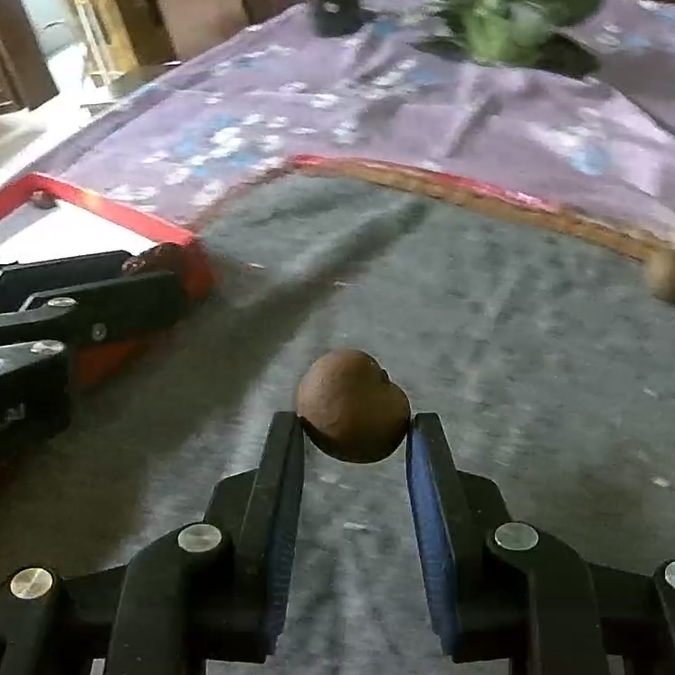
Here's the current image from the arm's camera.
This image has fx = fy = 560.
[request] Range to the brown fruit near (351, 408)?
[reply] I'd estimate 112 mm.
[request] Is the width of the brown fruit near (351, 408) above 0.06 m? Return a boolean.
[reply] False
